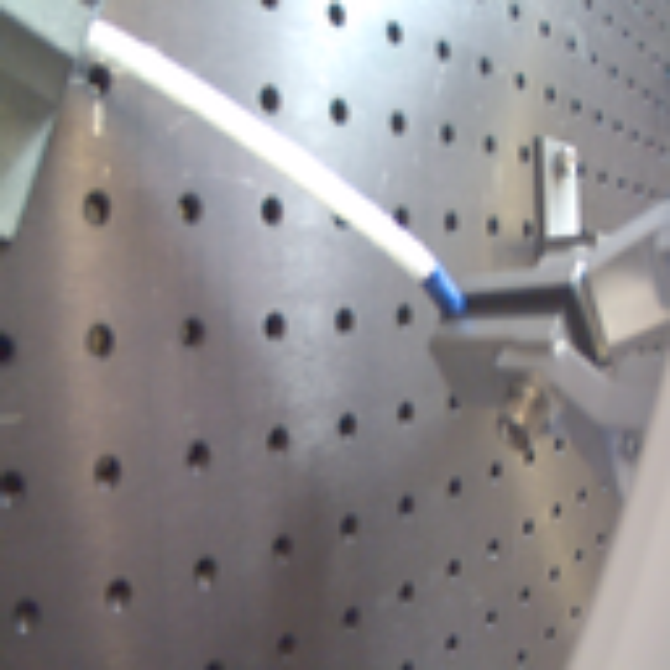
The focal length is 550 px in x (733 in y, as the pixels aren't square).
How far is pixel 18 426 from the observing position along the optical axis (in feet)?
0.38

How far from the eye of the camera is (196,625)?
144 millimetres

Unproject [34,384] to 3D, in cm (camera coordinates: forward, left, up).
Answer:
(11.8, 7.3, -0.8)

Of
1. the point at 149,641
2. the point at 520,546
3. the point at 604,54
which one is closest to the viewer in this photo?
the point at 149,641

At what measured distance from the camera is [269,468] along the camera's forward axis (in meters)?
0.16

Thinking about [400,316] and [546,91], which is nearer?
[400,316]

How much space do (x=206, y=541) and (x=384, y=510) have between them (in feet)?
0.21

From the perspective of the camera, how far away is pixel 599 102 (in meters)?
0.27

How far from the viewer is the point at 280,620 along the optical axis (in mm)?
161

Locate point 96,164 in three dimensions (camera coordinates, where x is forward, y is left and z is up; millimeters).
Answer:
(126, 61, 33)

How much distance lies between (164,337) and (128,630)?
0.06 m

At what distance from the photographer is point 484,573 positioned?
0.715ft

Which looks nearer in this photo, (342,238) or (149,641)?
(149,641)

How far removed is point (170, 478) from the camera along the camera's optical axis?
0.14m

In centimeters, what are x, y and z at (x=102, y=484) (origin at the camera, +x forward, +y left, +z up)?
(13.1, 6.1, -2.8)

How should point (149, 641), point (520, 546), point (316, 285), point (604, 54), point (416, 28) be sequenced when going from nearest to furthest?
point (149, 641) → point (316, 285) → point (416, 28) → point (520, 546) → point (604, 54)

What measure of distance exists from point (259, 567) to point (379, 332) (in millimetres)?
69

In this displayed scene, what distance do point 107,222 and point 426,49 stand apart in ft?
0.41

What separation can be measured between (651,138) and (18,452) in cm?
37.0

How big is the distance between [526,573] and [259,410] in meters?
0.15

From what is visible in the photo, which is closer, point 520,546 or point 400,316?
point 400,316

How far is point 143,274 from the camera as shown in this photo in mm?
135

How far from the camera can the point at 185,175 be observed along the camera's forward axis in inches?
5.52
